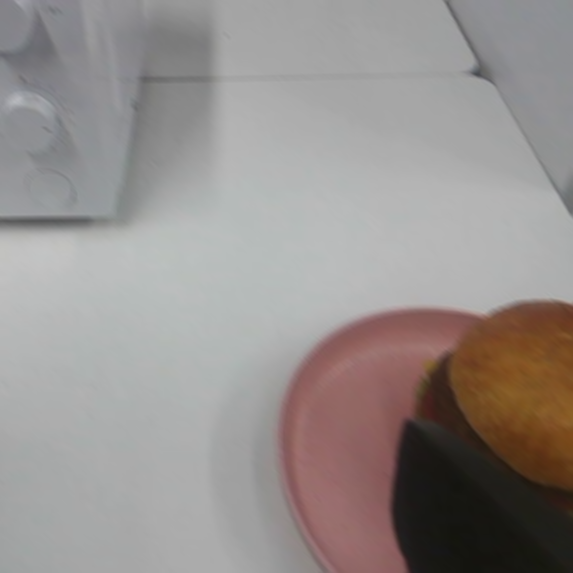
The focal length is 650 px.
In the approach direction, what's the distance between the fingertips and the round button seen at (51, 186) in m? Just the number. 0.400
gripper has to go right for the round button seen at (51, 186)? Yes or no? No.
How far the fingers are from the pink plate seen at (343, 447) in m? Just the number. 0.264
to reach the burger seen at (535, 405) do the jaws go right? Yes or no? Yes.
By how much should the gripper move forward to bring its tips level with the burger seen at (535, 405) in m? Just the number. 0.147
